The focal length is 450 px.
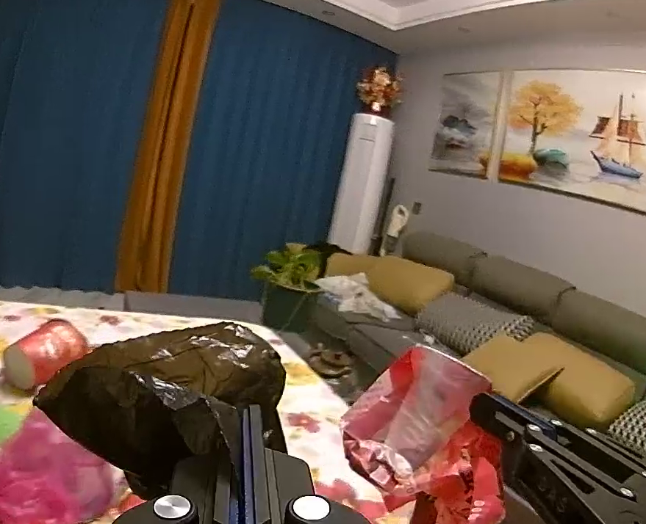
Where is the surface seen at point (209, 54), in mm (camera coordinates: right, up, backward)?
(-758, 1533, -2946)

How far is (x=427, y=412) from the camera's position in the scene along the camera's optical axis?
0.856 ft

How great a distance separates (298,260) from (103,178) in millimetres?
1935

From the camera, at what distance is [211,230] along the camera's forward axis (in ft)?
10.52

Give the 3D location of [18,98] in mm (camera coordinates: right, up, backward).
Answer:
(-1946, 1166, -2335)

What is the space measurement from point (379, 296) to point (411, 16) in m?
2.12

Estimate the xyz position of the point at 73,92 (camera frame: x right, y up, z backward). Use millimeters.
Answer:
(-1611, 1200, -2531)

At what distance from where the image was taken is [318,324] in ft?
8.20

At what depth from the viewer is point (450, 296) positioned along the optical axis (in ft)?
8.33

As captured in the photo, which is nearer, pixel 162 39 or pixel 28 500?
pixel 28 500

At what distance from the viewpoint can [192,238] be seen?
3.15 metres

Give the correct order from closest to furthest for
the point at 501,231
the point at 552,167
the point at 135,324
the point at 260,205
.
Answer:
the point at 135,324, the point at 552,167, the point at 501,231, the point at 260,205

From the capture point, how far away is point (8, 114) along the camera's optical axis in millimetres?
2318

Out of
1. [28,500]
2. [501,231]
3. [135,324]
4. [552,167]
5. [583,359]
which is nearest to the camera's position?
[28,500]

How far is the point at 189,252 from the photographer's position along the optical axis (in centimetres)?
315.8

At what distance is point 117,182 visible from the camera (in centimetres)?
280.8

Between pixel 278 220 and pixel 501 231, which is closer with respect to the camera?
pixel 501 231

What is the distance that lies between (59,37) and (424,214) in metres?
2.91

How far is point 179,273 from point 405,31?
257.8cm

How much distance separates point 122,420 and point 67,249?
10.194 ft

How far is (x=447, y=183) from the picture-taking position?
3.16m

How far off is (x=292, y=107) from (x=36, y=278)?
2.28 meters

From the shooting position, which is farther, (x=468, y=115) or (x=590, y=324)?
(x=468, y=115)
